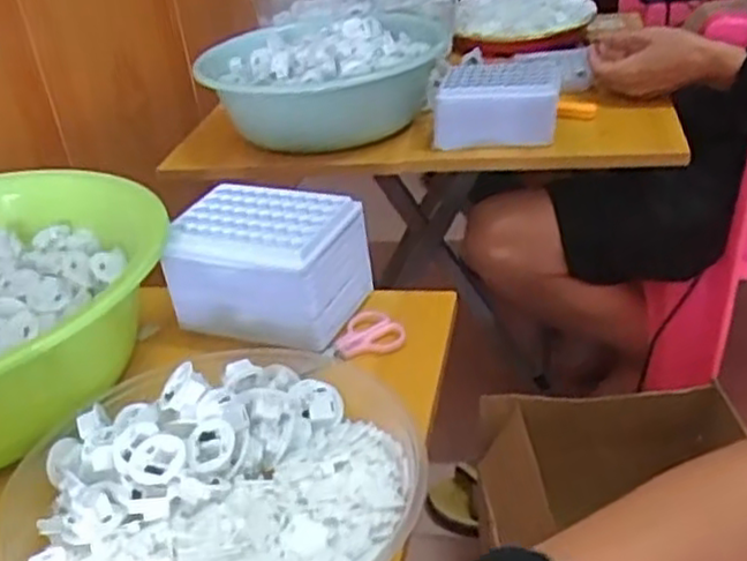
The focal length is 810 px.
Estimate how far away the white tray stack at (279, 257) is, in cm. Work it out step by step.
Edge pixels: (161, 267), (371, 267)
True size ~ 16.2 cm
Size in pixels = 371 - 161 = 210 px
Depth = focal length * true size / size in pixels = 810 * 16.2 / 210 = 62.5 cm
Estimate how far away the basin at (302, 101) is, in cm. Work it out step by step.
Edge pixels: (192, 71), (446, 53)
True size ~ 31.0 cm
Size in pixels = sqrt((446 - 192)**2 + (71 - 53)**2) = 255 px
Depth = focal length * true size / size in pixels = 810 * 31.0 / 255 = 98.5 cm
